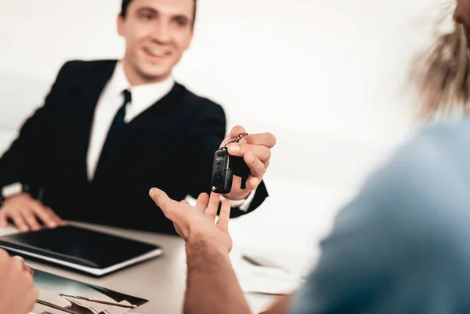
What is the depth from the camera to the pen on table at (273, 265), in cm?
101.6
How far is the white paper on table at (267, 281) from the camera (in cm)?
91.5
